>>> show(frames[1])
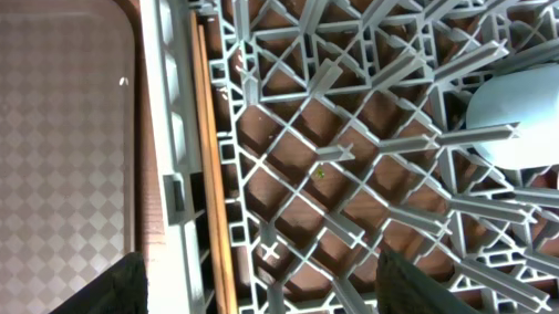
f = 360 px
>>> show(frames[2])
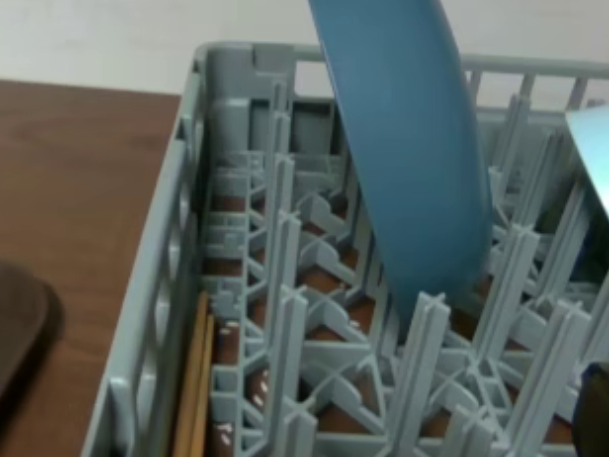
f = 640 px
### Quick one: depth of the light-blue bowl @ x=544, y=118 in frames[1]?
Approximately 227 mm

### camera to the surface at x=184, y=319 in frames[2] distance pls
Approximately 303 mm

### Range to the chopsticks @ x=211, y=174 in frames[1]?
Approximately 279 mm

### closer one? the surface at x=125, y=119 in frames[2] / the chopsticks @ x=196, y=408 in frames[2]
The chopsticks @ x=196, y=408 in frames[2]

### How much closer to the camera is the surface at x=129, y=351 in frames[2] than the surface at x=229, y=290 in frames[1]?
84 mm

